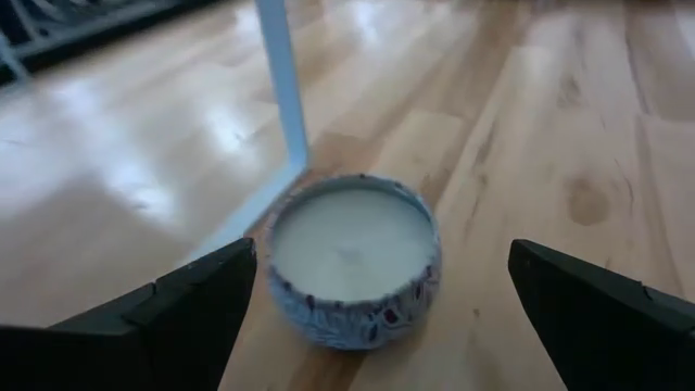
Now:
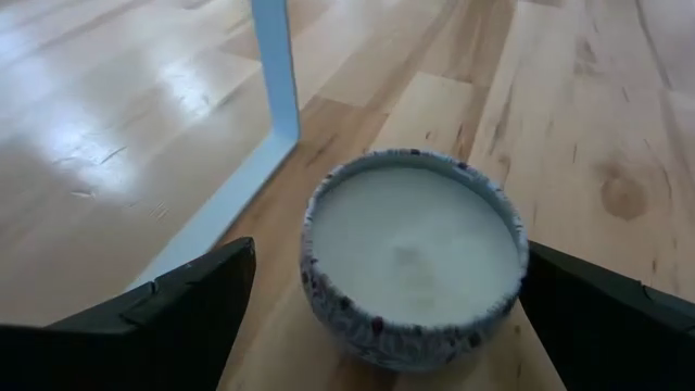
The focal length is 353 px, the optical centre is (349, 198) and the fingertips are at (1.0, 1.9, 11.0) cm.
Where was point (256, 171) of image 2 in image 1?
[271, 190]
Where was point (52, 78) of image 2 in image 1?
[117, 127]
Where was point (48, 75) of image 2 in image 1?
[114, 125]
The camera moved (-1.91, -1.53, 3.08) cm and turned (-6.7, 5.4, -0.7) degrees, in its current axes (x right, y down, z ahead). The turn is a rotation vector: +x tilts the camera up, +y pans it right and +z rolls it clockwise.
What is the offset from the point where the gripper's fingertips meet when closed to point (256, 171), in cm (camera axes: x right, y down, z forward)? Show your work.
Match in image 1: (271, 190)
Lens distortion: small
Corrected for the turn = (271, 190) rotated by (6.7, -5.4, 0.7) degrees = (235, 146)
Shift in y = 146 - 171 = -25 px
Pixels from centre = 146 - 198 = -52 px
Depth = (focal length * move down - pixels from centre * move ahead) / shift = (353 * (-1.53) - (-52) * 3.08) / (-25) = (-540.09 - (-160.16)) / (-25) = -379.93 / (-25) = 15.2 cm
Right of the camera = (x - centre x) * depth / focal length = (256 - 349) * 15.2 / 353 = -4.0 cm
Down from the camera = (y - centre y) * depth / focal length = (171 - 198) * 15.2 / 353 = -1.2 cm
From the fingertips = (right, down, depth) - fingertips = (-4.0, -1.2, 15.2) - (1.0, 1.9, 11.0) = (-5.0, -3.1, 4.2) cm
Would the fingertips close on that exact spot? no
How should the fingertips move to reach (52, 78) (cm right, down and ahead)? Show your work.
Match in image 1: (117, 127)
Lens distortion: small
Corrected for the turn = (117, 127) rotated by (6.7, -5.4, 0.7) degrees = (58, 72)
Shift in x = 58 - 52 = 6 px, too small to triangulate
Depth ≈ 20.5 cm
Right of the camera ≈ -17.5 cm
Down from the camera ≈ -7.1 cm
From the fingertips = (right, down, depth) - fingertips = (-17.5, -7.1, 20.5) - (1.0, 1.9, 11.0) = (-18.5, -9.0, 9.5) cm
Would the fingertips close on that exact spot? no
